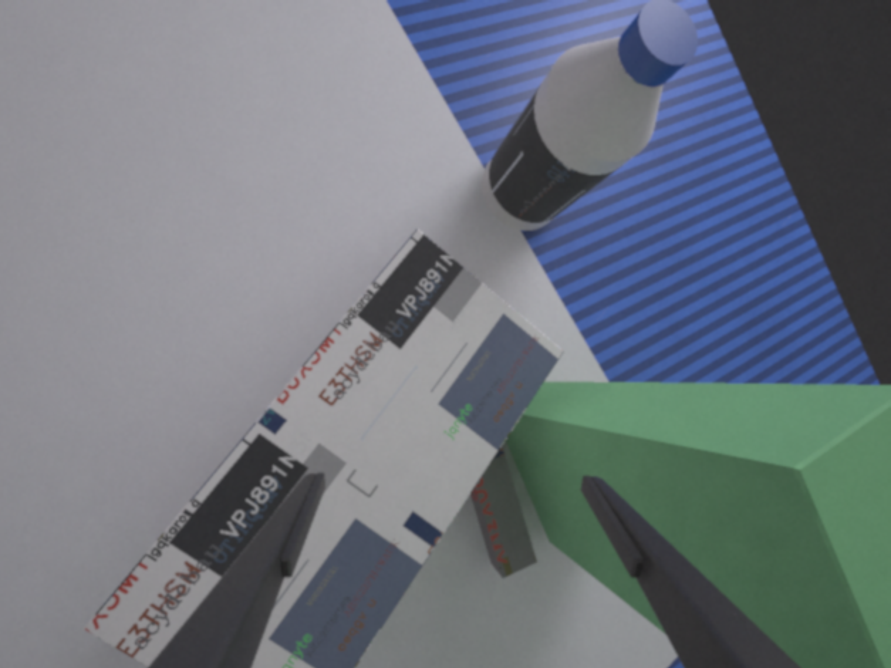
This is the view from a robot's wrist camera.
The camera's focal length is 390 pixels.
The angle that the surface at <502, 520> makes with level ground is 0 deg.
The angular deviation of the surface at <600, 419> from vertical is 0 deg.
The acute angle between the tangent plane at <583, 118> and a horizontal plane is 55 deg.
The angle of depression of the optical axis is 74 deg.
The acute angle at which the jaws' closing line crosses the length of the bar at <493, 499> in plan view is 72 deg.
